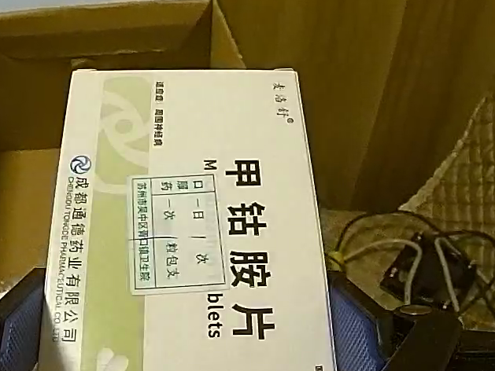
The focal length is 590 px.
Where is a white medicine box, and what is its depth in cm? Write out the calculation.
Pixel: (197, 250)
Edges: (48, 259), (323, 264)
Apparent span = √((323 − 48)² + (264 − 259)²) = 275 px
Physical span ≈ 6.2 cm
Distance from the camera = focal length × physical span / apparent span = 590 × 6.2 / 275 = 13.3 cm
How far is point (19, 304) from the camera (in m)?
0.110
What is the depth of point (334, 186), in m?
0.967
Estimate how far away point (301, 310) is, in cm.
12.1
